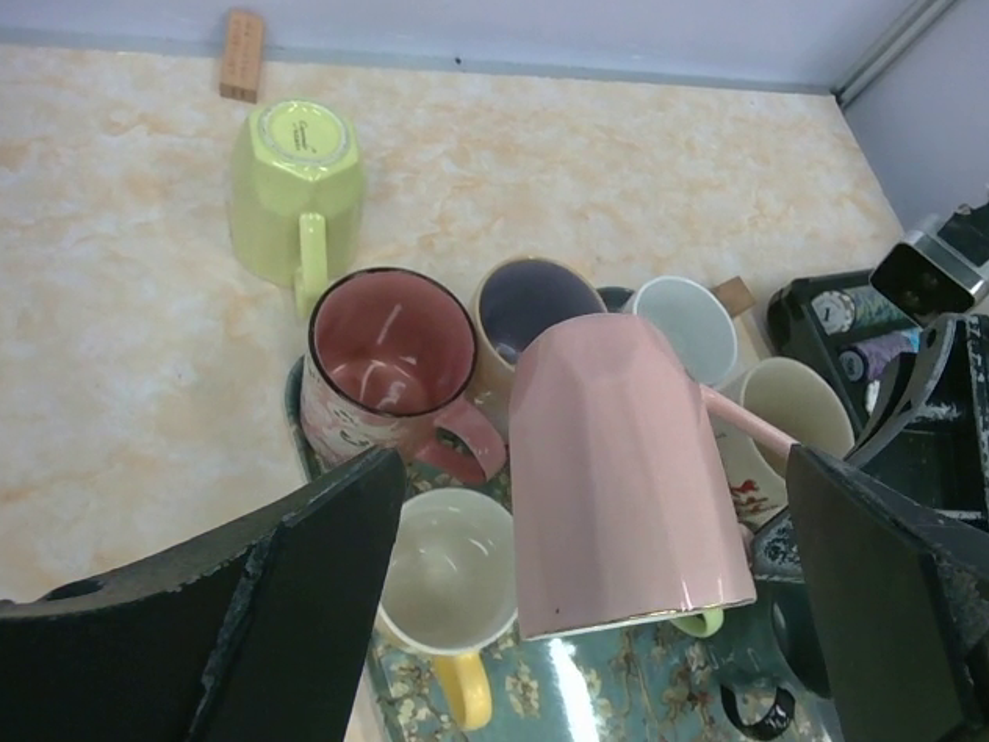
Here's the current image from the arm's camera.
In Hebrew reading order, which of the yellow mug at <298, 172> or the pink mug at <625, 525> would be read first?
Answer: the pink mug
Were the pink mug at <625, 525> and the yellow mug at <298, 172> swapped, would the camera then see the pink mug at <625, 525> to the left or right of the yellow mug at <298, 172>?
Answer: left
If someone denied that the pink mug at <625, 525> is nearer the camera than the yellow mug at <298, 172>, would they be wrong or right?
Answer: wrong
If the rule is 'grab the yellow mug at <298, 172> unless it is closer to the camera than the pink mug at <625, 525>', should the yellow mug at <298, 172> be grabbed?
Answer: yes
